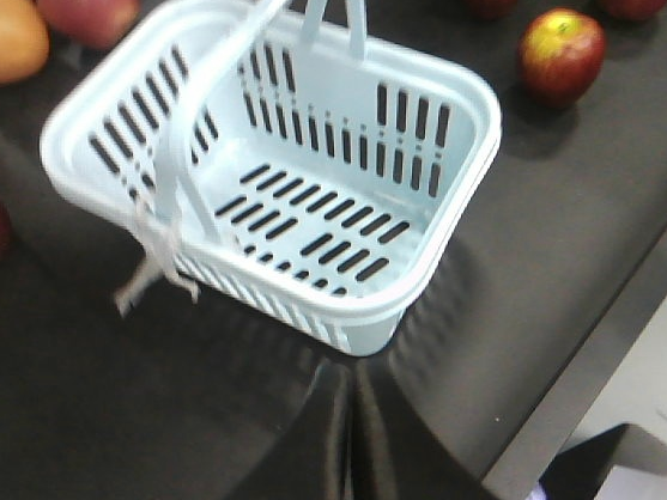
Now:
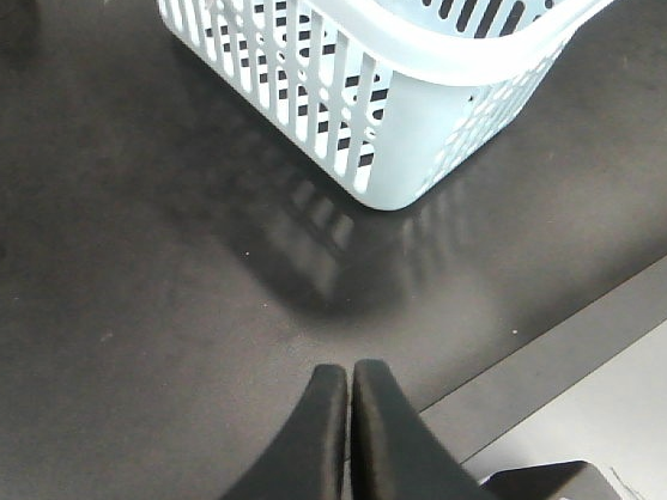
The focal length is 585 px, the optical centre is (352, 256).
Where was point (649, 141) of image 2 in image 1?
[559, 207]
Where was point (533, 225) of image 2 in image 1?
[487, 320]
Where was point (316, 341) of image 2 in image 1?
hidden
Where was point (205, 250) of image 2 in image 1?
[248, 437]
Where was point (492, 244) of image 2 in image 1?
[460, 349]
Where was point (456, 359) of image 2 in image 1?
[460, 459]
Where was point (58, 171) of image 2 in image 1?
[120, 412]
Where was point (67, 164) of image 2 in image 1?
[125, 403]
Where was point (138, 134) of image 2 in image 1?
[167, 357]
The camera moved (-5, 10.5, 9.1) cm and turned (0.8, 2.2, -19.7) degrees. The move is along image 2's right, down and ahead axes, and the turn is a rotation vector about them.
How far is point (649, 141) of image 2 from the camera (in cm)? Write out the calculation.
Same point in image 1: (559, 207)
Lens distortion: small
Without the rotation = (559, 207) rotated by (-0.8, -2.2, 19.7) degrees = (537, 284)
Parallax in y = 284 − 141 = 143 px
Pixels from centre = 284 − 256 = 28 px
Depth = (focal length × move down − pixels from centre × move ahead) / parallax = (585 × 10.5 − 28 × 9.1) / 143 = (6142.5 − 254.8) / 143 = 5887.7 / 143 = 41.2 cm
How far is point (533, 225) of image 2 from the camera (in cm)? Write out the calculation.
Same point in image 1: (487, 320)
Lens distortion: small
Without the rotation = (487, 320) rotated by (-0.8, -2.2, 19.7) degrees = (434, 365)
Parallax in y = 365 − 225 = 140 px
Pixels from centre = 365 − 256 = 109 px
Depth = (focal length × move down − pixels from centre × move ahead) / parallax = (585 × 10.5 − 109 × 9.1) / 140 = (6142.5 − 991.9) / 140 = 5150.6 / 140 = 36.8 cm
